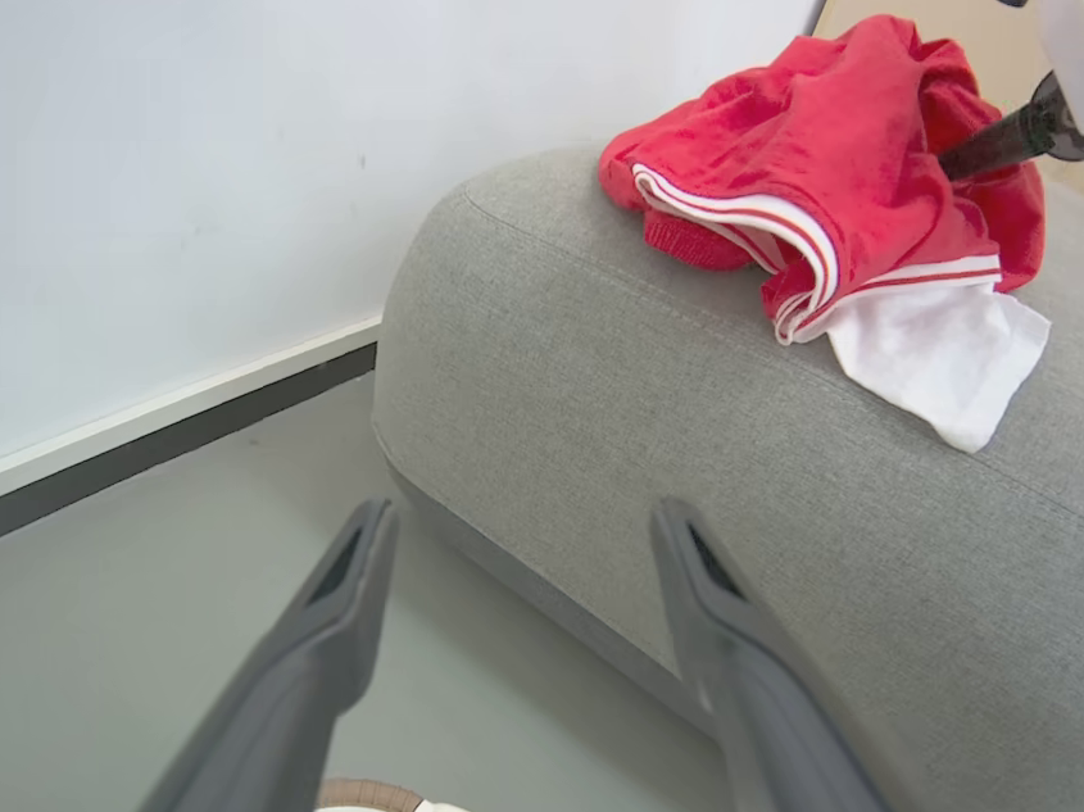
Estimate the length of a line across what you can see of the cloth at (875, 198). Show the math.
Real span ~ 23.1 cm
Edges: (720, 82), (1048, 328)
Span in pixels = sqrt((1048 - 720)**2 + (328 - 82)**2) = 410 px
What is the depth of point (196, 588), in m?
0.518
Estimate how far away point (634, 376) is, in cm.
36.2
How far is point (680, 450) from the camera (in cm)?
35.6
